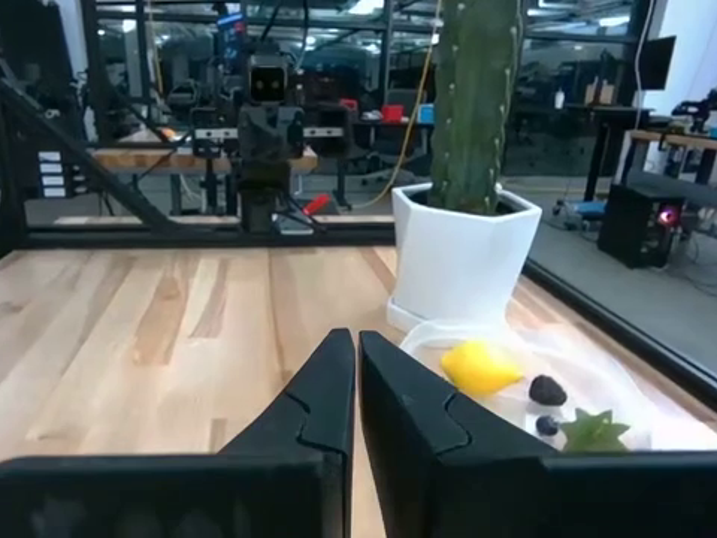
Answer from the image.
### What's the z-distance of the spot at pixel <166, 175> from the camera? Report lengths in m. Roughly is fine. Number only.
1.83

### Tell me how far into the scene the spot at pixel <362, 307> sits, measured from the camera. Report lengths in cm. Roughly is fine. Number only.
57

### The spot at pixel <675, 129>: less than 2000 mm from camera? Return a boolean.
False

